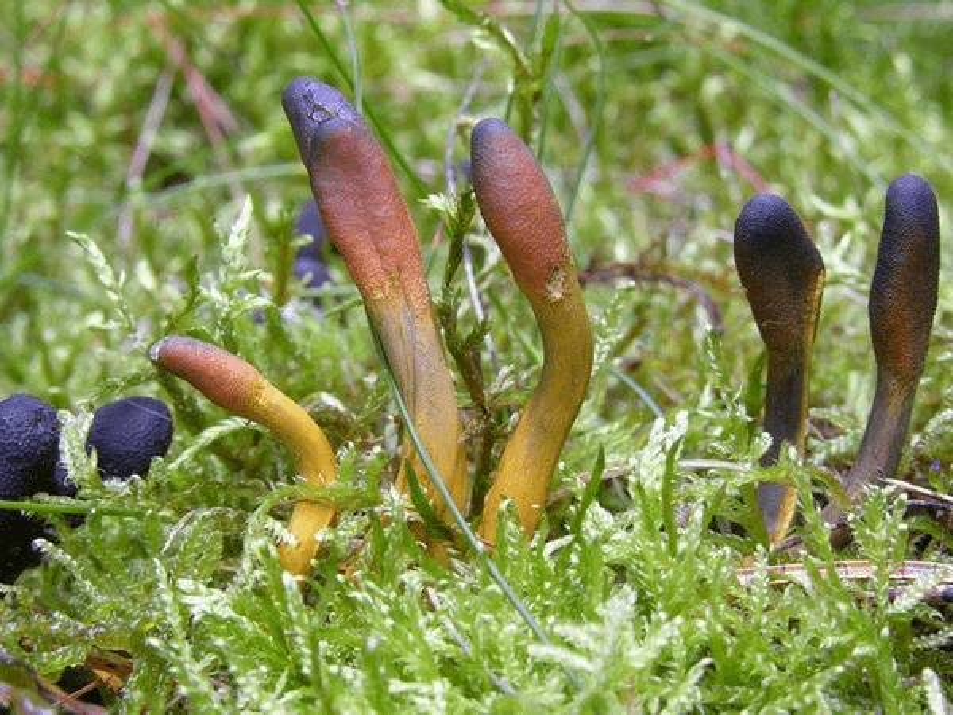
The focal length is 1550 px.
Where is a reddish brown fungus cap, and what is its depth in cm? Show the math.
Position in the image: (356, 191)
Edge pixels: (300, 78), (418, 309)
Span in the image = √((418 - 300)² + (309 - 78)²) = 259 px
Real span ≈ 2.5 cm
Depth = focal length · real span / span in the image = 1550 · 2.5 / 259 = 15.0 cm
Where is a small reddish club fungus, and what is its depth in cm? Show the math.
Position in the image: (550, 304)
Edge pixels: (499, 119), (534, 529)
Span in the image = √((534 - 499)² + (529 - 119)²) = 411 px
Real span ≈ 4.0 cm
Depth = focal length · real span / span in the image = 1550 · 4.0 / 411 = 15.1 cm
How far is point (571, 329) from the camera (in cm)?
15.3
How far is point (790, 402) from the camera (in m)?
0.168
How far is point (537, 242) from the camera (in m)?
0.147
